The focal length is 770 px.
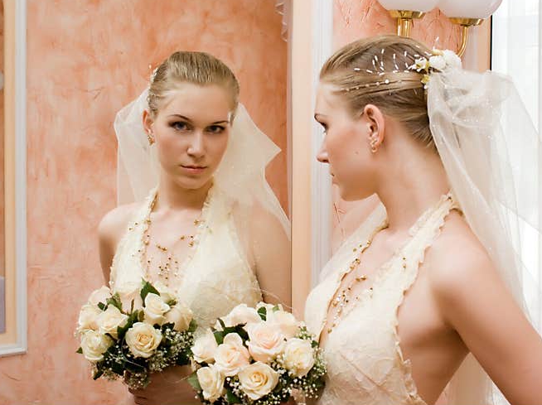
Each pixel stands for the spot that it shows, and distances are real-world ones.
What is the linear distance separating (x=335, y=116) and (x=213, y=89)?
1.12 feet

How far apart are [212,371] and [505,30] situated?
1333mm

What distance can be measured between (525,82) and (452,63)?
89 cm

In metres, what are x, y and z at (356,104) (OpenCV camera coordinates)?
(0.16, -0.18, 1.39)

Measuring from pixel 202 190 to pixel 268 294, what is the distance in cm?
28

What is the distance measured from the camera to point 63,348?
1679mm

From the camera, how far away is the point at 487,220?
51.8 inches

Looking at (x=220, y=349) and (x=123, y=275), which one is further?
(x=123, y=275)

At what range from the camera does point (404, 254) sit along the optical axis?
53.4 inches

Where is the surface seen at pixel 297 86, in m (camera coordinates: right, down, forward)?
(0.06, -0.27, 1.76)

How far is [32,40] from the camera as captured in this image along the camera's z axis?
1622 millimetres

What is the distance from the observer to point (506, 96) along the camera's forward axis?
135cm

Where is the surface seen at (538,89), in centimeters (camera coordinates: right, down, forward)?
(76, -32, 217)

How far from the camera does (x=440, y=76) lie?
135 centimetres

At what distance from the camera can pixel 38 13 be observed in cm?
162

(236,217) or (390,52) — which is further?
(236,217)

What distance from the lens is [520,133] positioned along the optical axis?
4.41 ft

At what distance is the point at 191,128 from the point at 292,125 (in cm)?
26

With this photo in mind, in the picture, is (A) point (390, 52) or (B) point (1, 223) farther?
(B) point (1, 223)

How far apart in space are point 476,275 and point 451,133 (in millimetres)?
259

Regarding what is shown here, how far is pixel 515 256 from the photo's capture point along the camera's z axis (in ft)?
4.36
